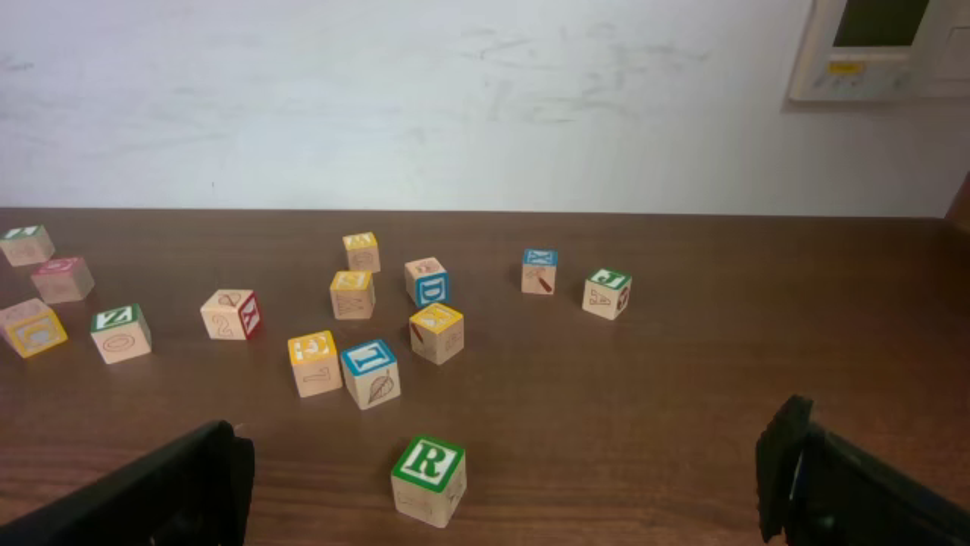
Depth estimate for the cube at (435, 325), please. [cm] Answer in JSON.
Answer:
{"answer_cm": 36.4}
Depth estimate for the block at (429, 476), please. [cm] Answer in JSON.
Answer:
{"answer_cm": 25.1}
Looking at the cube at (435, 325), how wide is it (cm)? Answer in JSON.
Answer:
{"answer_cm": 3.9}
I need the actual distance from the block at (429, 476) to the cube at (435, 325), not the on-screen one. [cm] Answer in JSON.
Answer:
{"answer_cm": 13.1}
